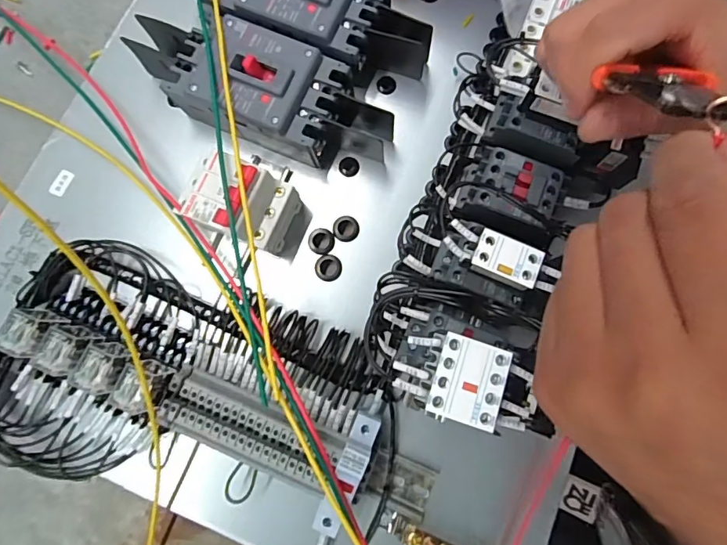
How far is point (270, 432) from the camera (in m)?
0.32
